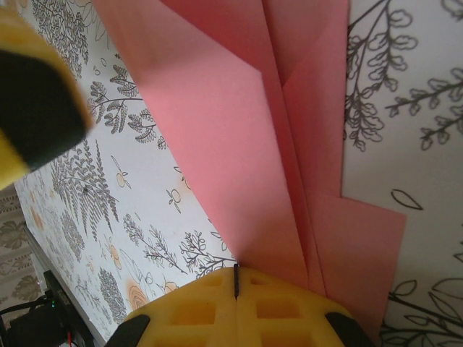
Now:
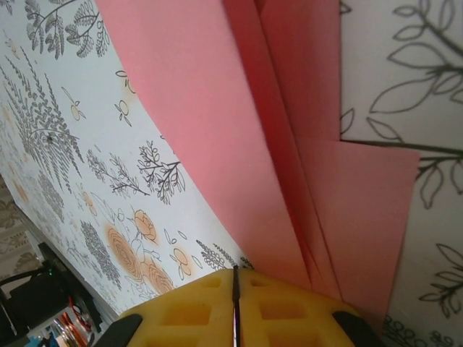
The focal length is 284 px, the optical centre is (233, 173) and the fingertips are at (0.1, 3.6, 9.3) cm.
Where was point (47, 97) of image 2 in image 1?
[92, 157]
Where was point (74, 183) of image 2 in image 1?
[102, 234]
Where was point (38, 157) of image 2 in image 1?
[67, 199]
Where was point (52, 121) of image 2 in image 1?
[92, 177]
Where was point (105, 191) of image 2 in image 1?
[137, 254]
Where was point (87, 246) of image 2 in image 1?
[101, 291]
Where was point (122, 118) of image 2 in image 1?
[172, 203]
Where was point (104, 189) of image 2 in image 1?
[136, 251]
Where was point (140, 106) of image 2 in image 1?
[195, 202]
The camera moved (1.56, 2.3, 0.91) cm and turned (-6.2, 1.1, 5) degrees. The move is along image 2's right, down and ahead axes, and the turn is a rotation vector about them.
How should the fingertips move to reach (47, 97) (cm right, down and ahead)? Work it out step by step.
Same point in image 1: (92, 157)
Lens distortion: small
With the camera's turn undone = (92, 157) rotated by (6.2, -1.1, -5) degrees = (81, 139)
Parallax in y = 139 - 97 = 42 px
Pixels from centre = 139 - 173 = -34 px
Depth = (focal length * move down - pixels from centre * move ahead) / parallax = (284 * 2.3 - (-34) * 0.91) / 42 = (653.2 - (-30.94)) / 42 = 684.14 / 42 = 16.3 cm
Right of the camera ~ -10.9 cm
Down from the camera ~ -4.4 cm
From the fingertips = (right, down, depth) - fingertips = (-10.9, -4.4, 16.3) - (0.1, 3.6, 9.3) = (-11.0, -8.0, 7.0) cm
Between the fingers? no
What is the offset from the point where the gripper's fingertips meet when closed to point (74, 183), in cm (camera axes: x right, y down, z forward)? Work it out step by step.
Same point in image 1: (102, 234)
Lens distortion: small
With the camera's turn undone = (102, 234) rotated by (6.2, -1.1, -5) degrees = (102, 214)
Parallax in y = 214 - 183 = 31 px
Pixels from centre = 214 - 173 = 41 px
Depth = (focal length * move down - pixels from centre * move ahead) / parallax = (284 * 2.3 - 41 * 0.91) / 31 = (653.2 - 37.31) / 31 = 615.89 / 31 = 19.9 cm
Right of the camera ~ -11.3 cm
Down from the camera ~ 0.8 cm
From the fingertips = (right, down, depth) - fingertips = (-11.3, 0.8, 19.9) - (0.1, 3.6, 9.3) = (-11.4, -2.8, 10.6) cm
Between the fingers? no
